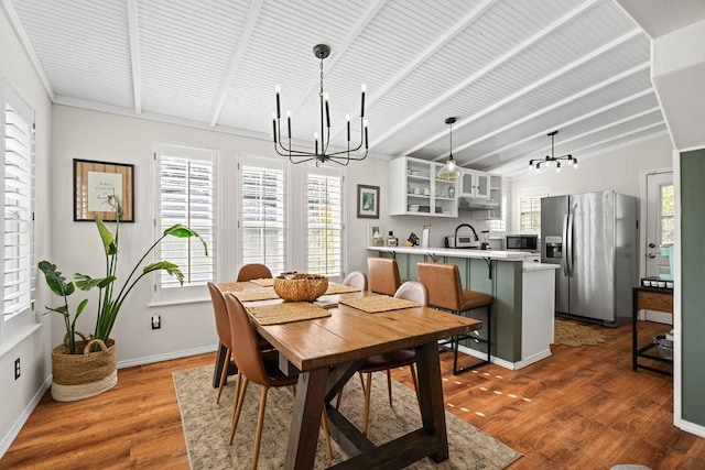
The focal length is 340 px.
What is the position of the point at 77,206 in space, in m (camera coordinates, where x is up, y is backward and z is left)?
(0.25, -2.92, 2.37)

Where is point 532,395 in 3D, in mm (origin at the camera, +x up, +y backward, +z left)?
(-1235, -2602, -1383)

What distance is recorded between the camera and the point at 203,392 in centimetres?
263

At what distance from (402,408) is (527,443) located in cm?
77

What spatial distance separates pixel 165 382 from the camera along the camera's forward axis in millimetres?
2818

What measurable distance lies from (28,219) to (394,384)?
2.93 m

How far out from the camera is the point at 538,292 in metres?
3.31

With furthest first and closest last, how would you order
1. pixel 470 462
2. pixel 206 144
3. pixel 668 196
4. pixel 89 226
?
pixel 668 196
pixel 206 144
pixel 89 226
pixel 470 462

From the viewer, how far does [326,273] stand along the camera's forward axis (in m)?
4.30

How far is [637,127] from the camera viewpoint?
4.50 m

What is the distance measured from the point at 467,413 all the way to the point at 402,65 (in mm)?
2658

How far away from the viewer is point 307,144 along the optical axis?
4.22 metres

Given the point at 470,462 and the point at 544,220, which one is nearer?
the point at 470,462

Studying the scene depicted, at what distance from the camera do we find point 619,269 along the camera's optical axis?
468 centimetres

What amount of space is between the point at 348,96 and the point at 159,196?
2051 millimetres

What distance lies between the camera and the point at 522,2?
215 cm

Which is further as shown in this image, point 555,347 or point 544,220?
point 544,220

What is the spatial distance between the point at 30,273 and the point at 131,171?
3.87ft

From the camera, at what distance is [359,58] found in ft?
8.59

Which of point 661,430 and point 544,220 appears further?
point 544,220

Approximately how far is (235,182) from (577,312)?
500 centimetres

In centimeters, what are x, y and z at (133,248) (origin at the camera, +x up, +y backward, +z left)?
(-12, -317, 205)

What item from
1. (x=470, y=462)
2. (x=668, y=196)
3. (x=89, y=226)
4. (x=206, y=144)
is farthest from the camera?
(x=668, y=196)
